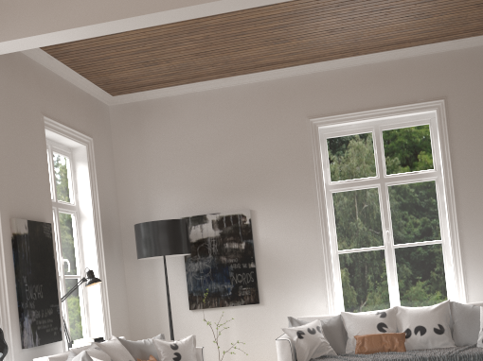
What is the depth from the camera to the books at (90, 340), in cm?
725.7
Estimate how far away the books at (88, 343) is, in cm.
726.6
